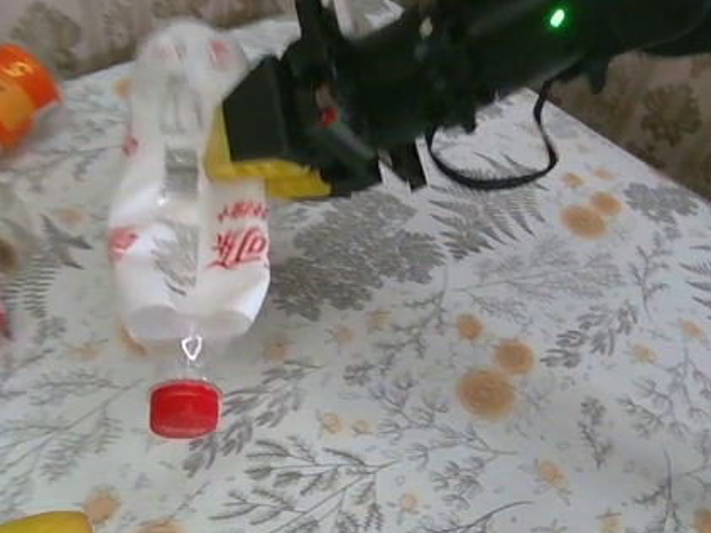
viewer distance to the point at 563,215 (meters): 0.57
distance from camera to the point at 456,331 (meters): 0.47
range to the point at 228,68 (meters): 0.38
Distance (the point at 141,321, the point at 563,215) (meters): 0.39
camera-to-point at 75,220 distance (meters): 0.49
